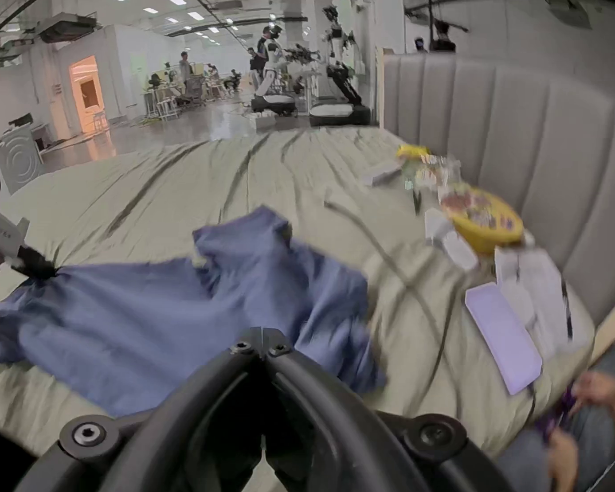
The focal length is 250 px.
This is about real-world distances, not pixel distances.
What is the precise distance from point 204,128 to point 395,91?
3.578 m

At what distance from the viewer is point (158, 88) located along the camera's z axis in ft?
14.326

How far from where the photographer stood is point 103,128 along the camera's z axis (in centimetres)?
461.2

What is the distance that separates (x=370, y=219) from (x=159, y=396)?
0.442 m

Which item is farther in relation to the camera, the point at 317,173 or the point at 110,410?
the point at 317,173

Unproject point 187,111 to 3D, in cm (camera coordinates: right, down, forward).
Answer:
(-283.2, -325.4, 501.2)

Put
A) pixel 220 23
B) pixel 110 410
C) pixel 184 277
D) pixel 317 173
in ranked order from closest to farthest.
1. pixel 110 410
2. pixel 184 277
3. pixel 317 173
4. pixel 220 23

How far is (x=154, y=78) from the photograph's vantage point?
14.111 ft

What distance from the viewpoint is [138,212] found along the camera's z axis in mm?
485

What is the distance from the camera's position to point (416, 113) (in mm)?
775

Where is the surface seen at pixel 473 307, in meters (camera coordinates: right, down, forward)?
(0.243, 0.092, 0.315)

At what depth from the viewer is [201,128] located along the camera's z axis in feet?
11.575

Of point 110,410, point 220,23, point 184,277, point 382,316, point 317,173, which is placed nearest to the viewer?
point 110,410

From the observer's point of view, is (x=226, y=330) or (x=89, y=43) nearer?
(x=226, y=330)

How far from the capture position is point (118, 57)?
152.11 inches

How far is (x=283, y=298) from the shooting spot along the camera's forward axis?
30.2 cm

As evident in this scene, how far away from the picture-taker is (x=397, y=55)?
0.776m

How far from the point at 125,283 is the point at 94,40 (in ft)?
26.501

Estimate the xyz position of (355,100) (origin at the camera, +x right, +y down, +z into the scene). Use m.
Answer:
(0.612, -1.641, 2.555)

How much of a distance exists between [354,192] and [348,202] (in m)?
0.057

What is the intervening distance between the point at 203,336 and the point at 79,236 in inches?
16.90

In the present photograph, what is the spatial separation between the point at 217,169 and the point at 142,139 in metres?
3.921

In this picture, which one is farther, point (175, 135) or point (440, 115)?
point (175, 135)
